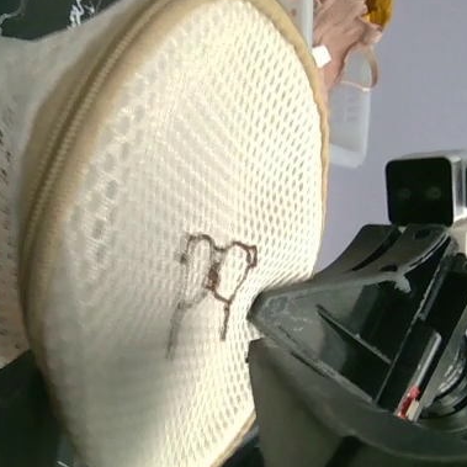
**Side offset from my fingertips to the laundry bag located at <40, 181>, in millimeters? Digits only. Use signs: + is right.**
-23

